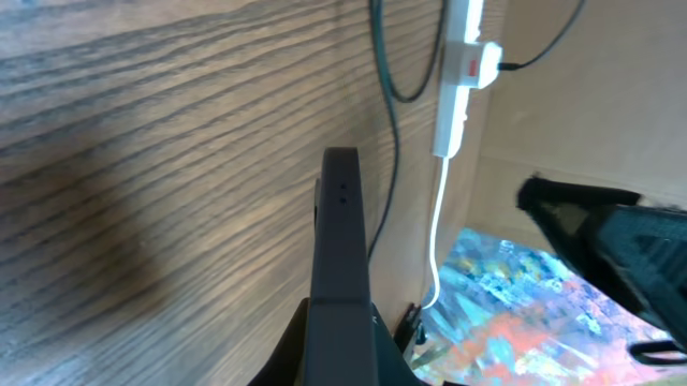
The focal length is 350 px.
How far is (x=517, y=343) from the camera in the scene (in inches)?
40.52

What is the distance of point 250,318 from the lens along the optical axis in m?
0.221

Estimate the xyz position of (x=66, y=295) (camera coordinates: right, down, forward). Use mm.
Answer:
(-99, 36, 123)

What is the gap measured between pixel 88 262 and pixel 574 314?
1092 mm

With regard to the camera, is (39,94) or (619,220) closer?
(39,94)

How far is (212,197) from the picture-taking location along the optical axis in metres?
0.169

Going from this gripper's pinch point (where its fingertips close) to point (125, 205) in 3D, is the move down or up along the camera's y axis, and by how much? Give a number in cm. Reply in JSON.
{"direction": "up", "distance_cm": 2.9}

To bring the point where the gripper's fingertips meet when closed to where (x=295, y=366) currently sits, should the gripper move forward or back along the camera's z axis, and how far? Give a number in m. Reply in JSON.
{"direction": "back", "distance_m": 0.034}

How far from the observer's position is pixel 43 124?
0.105 metres

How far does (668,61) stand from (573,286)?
1.777 ft

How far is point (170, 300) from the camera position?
16.2 centimetres

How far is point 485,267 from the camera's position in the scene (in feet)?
3.230

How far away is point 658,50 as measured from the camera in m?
0.613

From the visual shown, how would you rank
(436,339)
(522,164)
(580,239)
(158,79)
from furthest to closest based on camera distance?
(436,339) → (522,164) → (580,239) → (158,79)

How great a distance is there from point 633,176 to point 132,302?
88.7 centimetres

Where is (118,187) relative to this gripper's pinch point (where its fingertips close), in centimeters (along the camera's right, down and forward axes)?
(-8.4, -3.6, 3.4)

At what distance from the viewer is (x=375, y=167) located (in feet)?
1.082

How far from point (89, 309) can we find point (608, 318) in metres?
1.099

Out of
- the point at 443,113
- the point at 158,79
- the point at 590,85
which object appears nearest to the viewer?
the point at 158,79

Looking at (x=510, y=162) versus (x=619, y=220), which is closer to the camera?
(x=619, y=220)

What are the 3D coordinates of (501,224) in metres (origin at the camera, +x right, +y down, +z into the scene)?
(0.409, 0.081, 0.905)

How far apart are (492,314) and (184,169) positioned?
42.71 inches

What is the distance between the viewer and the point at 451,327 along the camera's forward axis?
1.132 metres

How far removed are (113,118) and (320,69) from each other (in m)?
0.128

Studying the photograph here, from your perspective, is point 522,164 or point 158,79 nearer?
point 158,79

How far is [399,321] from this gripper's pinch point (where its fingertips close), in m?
0.519

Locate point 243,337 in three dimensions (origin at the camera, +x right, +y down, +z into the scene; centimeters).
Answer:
(-6.4, 9.1, 21.9)
